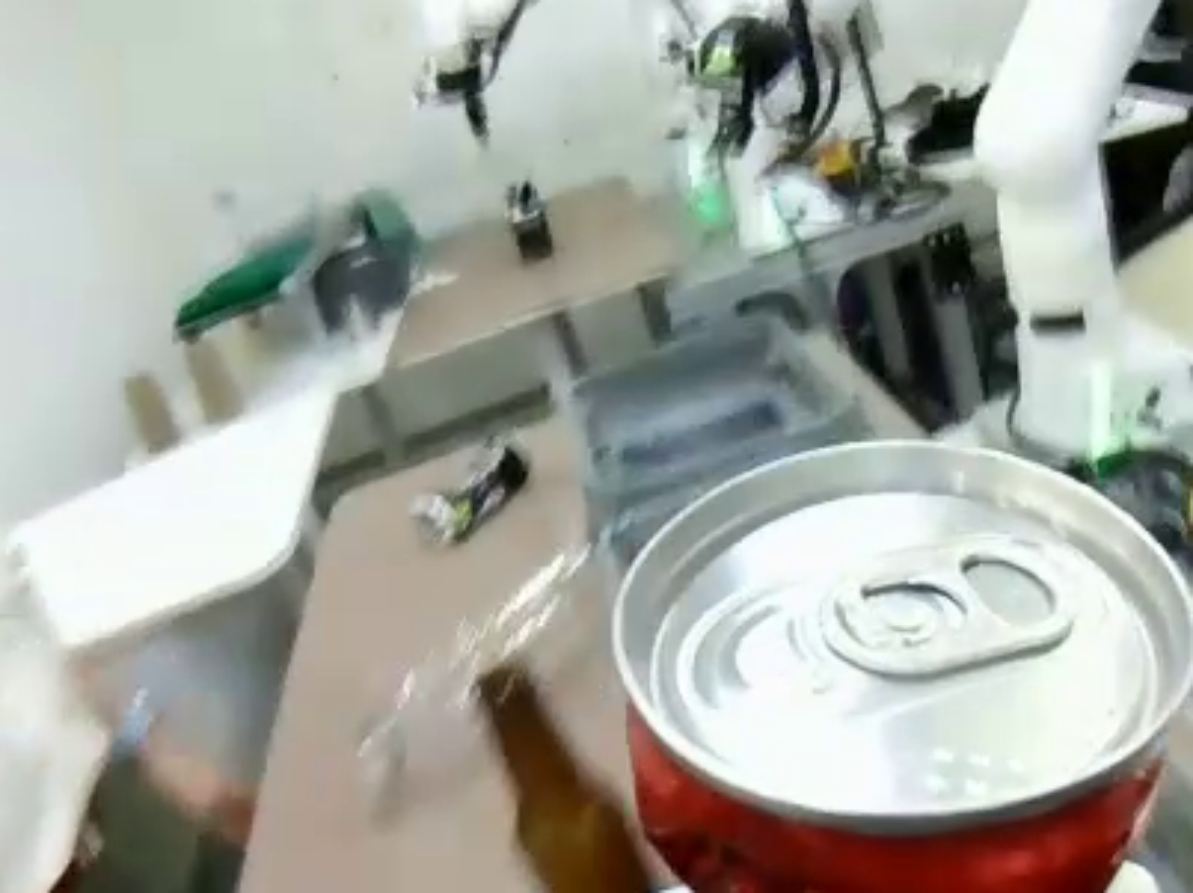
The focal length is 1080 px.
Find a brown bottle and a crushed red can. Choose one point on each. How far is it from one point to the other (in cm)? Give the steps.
Brown bottle: at (580, 844), depth ≈ 45.8 cm
Crushed red can: at (909, 660), depth ≈ 8.9 cm
Difference across the image ≈ 14.3 cm
Depth difference = 45.8 - 8.9 = 36.9 cm
Distance = sqrt(difference across the image^2 + depth difference^2) = sqrt(14.3^2 + 36.9^2) = 39.6 cm
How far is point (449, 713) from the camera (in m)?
0.73
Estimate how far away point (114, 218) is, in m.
2.19
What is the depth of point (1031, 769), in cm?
7.9
